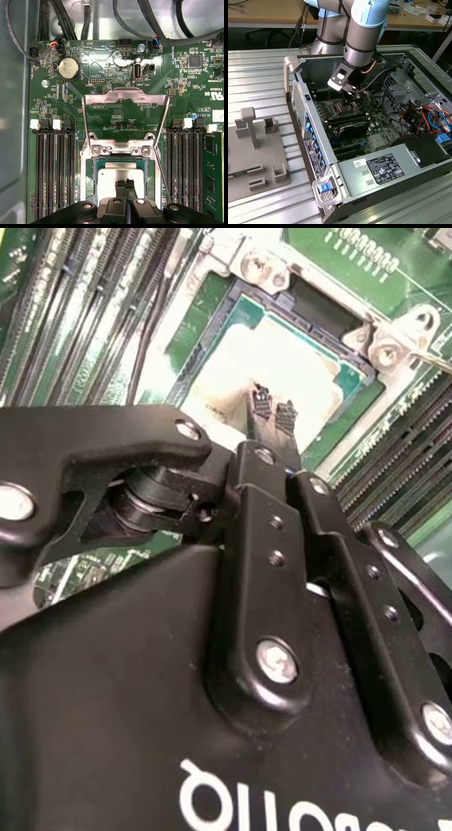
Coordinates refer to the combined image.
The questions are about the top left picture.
Operator: Guess how far the cpu cover at (124, 96) is from the lens. Round it.
Robot: 13 centimeters
Operator: How far would I have to move to get from the cpu cover at (124, 96) to the point at (70, 199) in a straight line? Round it.
Robot: 11 centimeters
Operator: How far off is the point at (24, 118) from whoever took this picture? Round it.
Robot: 17 centimeters
Operator: Between the point at (123, 210) and the point at (40, 177), which is nearer the lens?
Robot: the point at (123, 210)
Operator: In this image, is the point at (159, 85) over 10 centimeters away from the camera?
Robot: yes
Operator: What's the depth of the point at (80, 41) in this frame? Round it.
Robot: 18 centimeters
Operator: Could you estimate how far the point at (70, 199) is from the camera? Round it.
Robot: 17 centimeters
Operator: Along the viewing direction, how far away is the point at (112, 79)? Round it.
Robot: 18 centimeters
